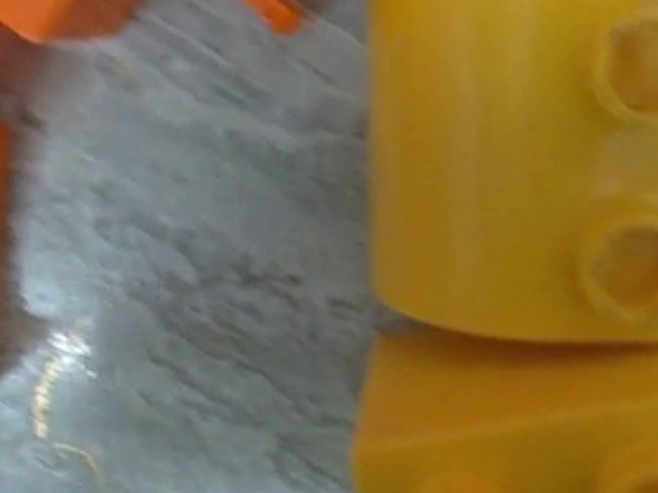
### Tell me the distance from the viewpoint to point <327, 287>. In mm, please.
101

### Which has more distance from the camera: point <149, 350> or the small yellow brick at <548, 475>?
point <149, 350>

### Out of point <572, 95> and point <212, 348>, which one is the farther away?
point <212, 348>

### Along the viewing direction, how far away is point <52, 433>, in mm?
109

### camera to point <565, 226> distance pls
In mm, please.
75

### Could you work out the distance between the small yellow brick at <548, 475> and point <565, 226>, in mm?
20

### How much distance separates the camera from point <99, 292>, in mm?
104

